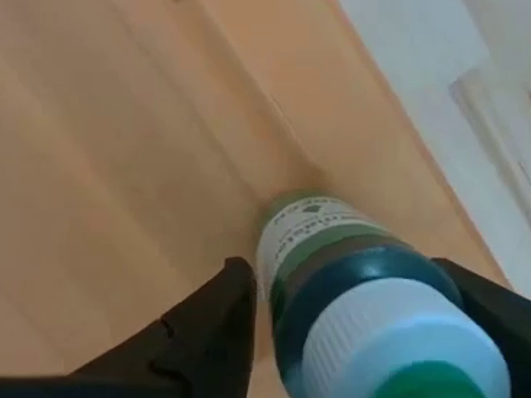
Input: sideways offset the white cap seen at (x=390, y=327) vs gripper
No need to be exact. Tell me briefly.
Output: About 2mm right.
